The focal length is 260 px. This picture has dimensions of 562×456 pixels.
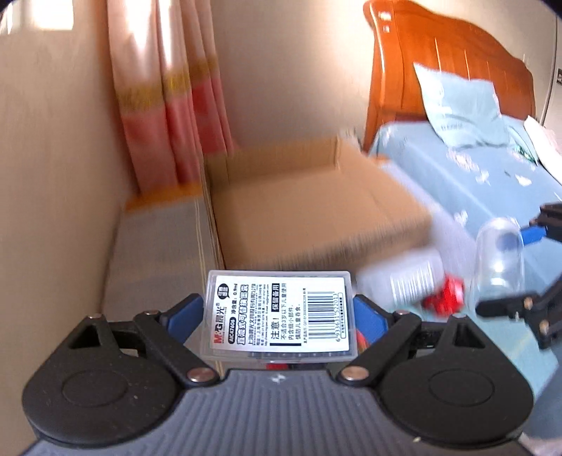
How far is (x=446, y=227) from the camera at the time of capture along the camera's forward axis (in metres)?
0.371

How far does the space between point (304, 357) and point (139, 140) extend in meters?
0.521

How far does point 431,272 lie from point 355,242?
9.3 centimetres

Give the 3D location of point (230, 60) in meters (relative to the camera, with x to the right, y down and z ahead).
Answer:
(-0.191, -0.692, 0.855)

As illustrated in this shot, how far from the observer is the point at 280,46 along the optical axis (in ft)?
2.834

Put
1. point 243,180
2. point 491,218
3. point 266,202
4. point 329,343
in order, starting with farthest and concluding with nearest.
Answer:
point 491,218 > point 243,180 > point 266,202 > point 329,343

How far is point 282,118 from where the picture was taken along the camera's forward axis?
3.579 feet

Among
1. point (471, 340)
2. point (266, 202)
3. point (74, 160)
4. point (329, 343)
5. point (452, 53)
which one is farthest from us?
point (452, 53)

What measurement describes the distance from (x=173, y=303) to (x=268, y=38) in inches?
40.65

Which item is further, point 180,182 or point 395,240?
point 180,182

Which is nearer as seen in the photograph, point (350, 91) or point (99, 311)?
point (99, 311)

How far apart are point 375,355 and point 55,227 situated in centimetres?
32.1

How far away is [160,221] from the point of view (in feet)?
1.265

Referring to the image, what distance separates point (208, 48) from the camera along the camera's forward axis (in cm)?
57.1

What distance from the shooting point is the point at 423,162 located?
809 mm

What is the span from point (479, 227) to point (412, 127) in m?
0.596

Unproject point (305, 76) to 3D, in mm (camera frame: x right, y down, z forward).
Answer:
(117, -691, 981)

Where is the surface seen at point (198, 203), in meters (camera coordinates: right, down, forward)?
(-0.131, -0.053, 0.416)

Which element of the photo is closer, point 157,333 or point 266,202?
point 157,333

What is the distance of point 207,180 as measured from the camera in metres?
0.369

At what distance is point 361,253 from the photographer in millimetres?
266

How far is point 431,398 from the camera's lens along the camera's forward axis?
0.146ft

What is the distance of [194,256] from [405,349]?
0.999ft
